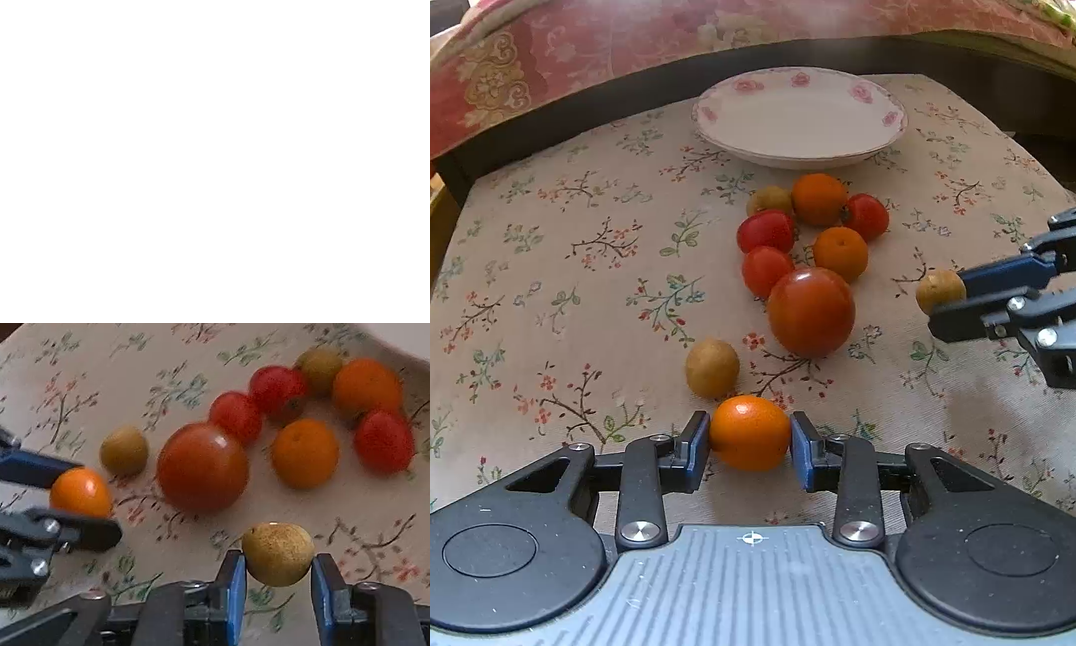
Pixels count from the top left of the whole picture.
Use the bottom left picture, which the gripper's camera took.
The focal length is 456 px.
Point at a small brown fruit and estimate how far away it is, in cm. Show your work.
Position in the image: (277, 553)
Edge pixels: (269, 522), (290, 586)
Size in the image = √((290 − 269)² + (586 − 522)²) = 67 px
Physical size ≈ 2.2 cm
Distance from the camera = focal length × physical size ÷ size in the image = 456 × 2.2 ÷ 67 = 15.0 cm
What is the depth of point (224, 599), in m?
0.101
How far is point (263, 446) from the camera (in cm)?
23.8
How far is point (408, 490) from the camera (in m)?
0.209
